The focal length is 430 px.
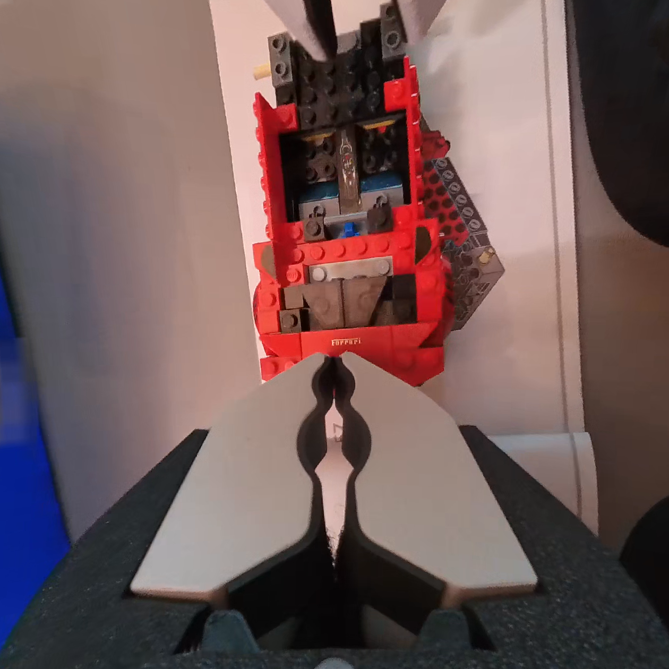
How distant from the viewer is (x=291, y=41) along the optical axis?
0.549 feet

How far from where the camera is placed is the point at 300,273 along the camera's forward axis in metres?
0.159

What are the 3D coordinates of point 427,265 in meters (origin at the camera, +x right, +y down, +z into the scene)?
(0.030, -0.021, 0.143)

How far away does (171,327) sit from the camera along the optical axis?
7.87 inches

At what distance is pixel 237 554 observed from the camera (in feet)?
0.214

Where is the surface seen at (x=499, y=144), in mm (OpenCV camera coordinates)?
(59, -66, 163)

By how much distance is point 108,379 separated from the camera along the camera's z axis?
20.9cm

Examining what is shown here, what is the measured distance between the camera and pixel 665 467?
14.9 centimetres

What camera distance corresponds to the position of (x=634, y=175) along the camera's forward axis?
0.144 m

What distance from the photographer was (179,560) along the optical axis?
6.4 cm

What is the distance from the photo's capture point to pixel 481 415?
16.4 centimetres

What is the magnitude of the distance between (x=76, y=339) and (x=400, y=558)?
8.12 inches

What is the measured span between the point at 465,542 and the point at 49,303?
227mm

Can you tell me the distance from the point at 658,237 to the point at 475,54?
0.090m

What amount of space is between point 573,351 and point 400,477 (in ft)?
0.356

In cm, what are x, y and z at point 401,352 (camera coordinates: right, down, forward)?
(2.2, 0.7, 14.0)

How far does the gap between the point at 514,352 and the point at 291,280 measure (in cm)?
8.8
